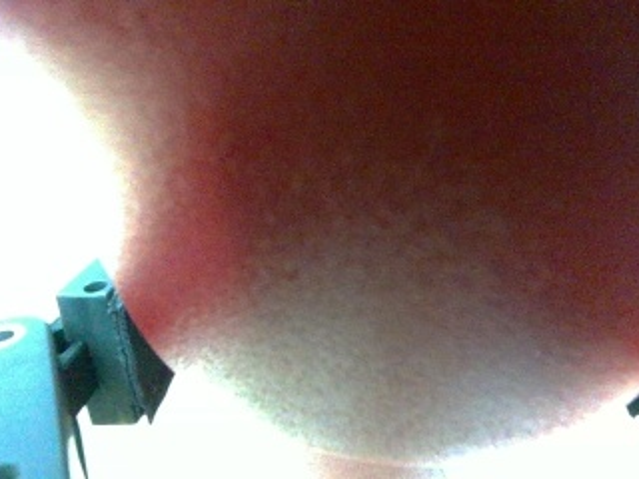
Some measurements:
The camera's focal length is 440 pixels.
Can you tell how far the spot at (196, 452) is from the camera? Answer in cm. Format: JSON
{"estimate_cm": 16.1}
Quick one: depth of the spot at (40, 240)? Answer in cm. Format: JSON
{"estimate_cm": 22.7}
please estimate depth for the spot at (16, 242)
Answer in cm. Format: JSON
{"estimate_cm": 22.5}
Work out how far the spot at (122, 440) is from the camera's viewpoint. Answer in cm. Format: JSON
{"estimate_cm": 16.4}
How far is the spot at (16, 242) located from the spot at (40, 240)? Answer in cm. Format: JSON
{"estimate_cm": 1.1}
Find the distance between the spot at (196, 452) and the spot at (122, 440). Answer in cm. Format: JSON
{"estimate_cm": 2.8}
